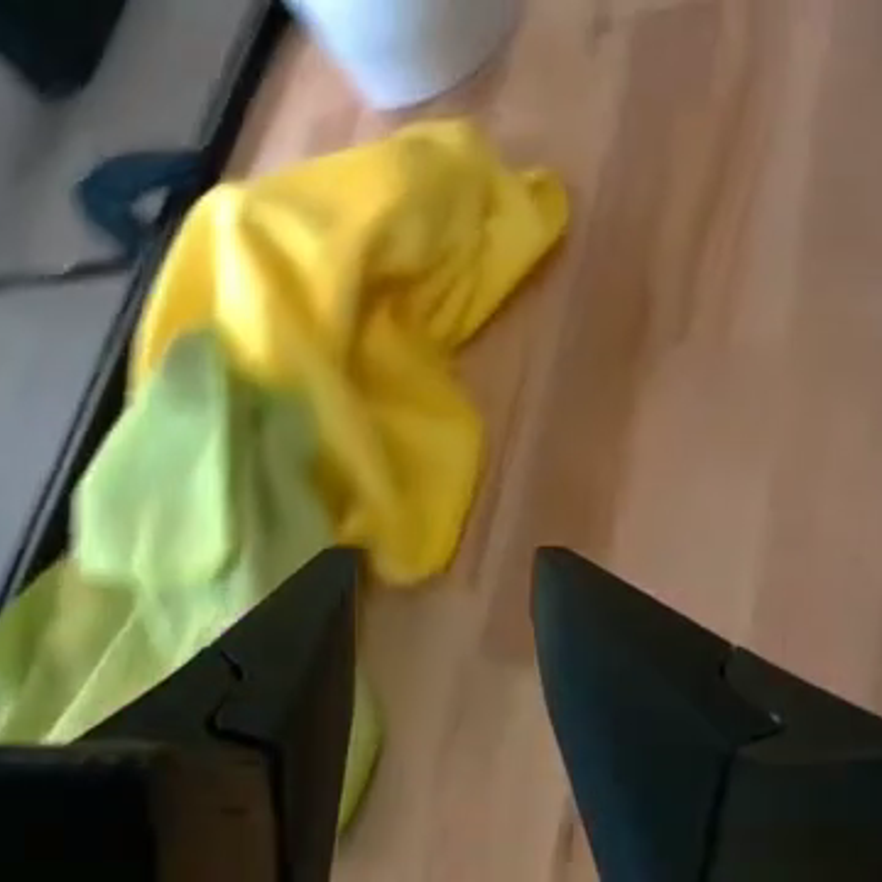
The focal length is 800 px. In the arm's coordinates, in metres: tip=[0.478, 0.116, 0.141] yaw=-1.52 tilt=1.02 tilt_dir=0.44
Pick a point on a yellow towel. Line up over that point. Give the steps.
Yellow towel: at (356, 292)
Where the gripper would land: (708, 760)
Offset right in the image ~ -0.078 m
Offset up in the image ~ 0.163 m
Image right, in the arm's axes = (cos(yaw), sin(yaw)) = (cos(-1.52), sin(-1.52)) = (0.051, -0.999)
Image up, in the arm's axes = (-sin(yaw), cos(yaw)) = (0.999, 0.051)
Move = offset right * image right + offset up * image up = -0.078 * (0.051, -0.999) + 0.163 * (0.999, 0.051) = (0.159, 0.086) m
Target = tip + move = (0.478, 0.116) + (0.159, 0.086) = (0.637, 0.202) m
Distance to move = sqrt(0.159**2 + 0.086**2) = 0.181 m
Lined up before the move (within 0.02 m)? 0.181 >= 0.02, so no
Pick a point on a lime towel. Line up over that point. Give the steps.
Lime towel: at (170, 530)
Where the gripper would land: (708, 760)
Offset right in the image ~ -0.157 m
Offset up in the image ~ 0.086 m
Image right, in the arm's axes = (cos(yaw), sin(yaw)) = (cos(-1.52), sin(-1.52)) = (0.051, -0.999)
Image up, in the arm's axes = (-sin(yaw), cos(yaw)) = (0.999, 0.051)
Move = offset right * image right + offset up * image up = -0.157 * (0.051, -0.999) + 0.086 * (0.999, 0.051) = (0.078, 0.161) m
Target = tip + move = (0.478, 0.116) + (0.078, 0.161) = (0.556, 0.277) m
Distance to move = sqrt(0.078**2 + 0.161**2) = 0.179 m
Lined up before the move (within 0.02 m)? 0.179 >= 0.02, so no
